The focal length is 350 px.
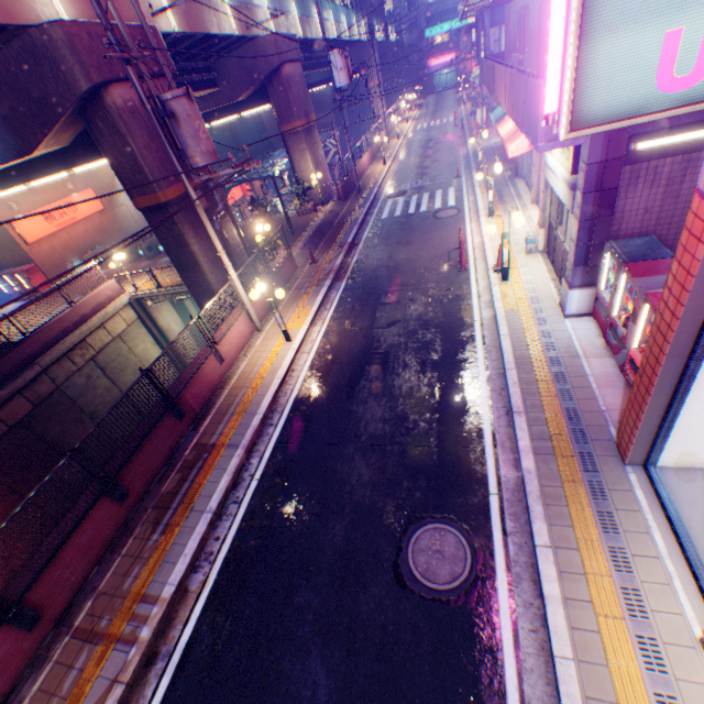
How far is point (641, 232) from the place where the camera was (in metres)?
8.00

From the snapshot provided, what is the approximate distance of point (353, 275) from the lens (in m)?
15.4

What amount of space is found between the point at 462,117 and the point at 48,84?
4061 cm

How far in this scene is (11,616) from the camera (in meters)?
5.83

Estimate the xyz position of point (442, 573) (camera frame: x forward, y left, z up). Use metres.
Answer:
(5.80, -1.50, -3.66)

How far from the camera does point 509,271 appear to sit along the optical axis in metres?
12.1

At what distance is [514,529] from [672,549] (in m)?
2.10

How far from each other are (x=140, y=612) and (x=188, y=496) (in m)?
2.20

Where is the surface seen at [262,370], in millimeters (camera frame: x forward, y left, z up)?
(11195, 2851, -577)

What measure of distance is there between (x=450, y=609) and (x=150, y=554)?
589 centimetres

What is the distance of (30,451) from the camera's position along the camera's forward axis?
49.6 ft

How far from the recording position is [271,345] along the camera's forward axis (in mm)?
12188

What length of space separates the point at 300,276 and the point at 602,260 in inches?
451

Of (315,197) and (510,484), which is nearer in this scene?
(510,484)

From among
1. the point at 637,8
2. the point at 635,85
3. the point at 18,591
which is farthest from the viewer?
the point at 18,591

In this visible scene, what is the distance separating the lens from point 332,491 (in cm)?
749

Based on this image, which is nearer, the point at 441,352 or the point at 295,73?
the point at 441,352

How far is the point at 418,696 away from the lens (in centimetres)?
476

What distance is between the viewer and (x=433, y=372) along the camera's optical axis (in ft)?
31.1

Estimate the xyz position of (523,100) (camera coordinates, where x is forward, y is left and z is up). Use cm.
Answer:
(852, -414, 608)

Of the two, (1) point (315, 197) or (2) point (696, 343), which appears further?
(1) point (315, 197)

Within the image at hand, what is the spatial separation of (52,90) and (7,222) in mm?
7978

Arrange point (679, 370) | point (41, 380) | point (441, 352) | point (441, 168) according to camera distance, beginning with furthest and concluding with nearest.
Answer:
point (441, 168)
point (41, 380)
point (441, 352)
point (679, 370)
